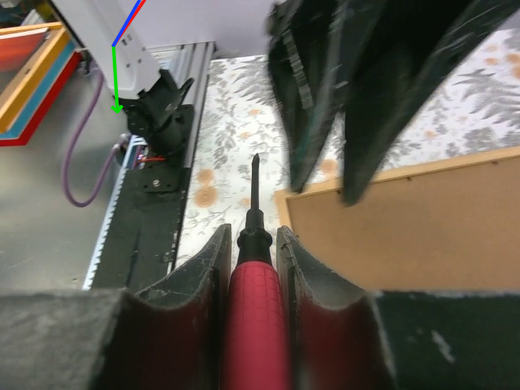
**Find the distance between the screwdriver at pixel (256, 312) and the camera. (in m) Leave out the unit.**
0.101

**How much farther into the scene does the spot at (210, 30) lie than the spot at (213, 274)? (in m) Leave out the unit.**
0.621

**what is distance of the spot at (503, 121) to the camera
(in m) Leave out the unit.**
0.506

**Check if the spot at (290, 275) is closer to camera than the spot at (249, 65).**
Yep

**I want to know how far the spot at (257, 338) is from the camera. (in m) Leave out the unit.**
0.094

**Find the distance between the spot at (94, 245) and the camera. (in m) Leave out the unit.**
0.486

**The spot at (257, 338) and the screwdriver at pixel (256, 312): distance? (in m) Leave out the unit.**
0.009

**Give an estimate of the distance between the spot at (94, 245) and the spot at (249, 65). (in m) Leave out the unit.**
0.461

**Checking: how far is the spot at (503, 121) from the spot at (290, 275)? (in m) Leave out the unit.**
0.579

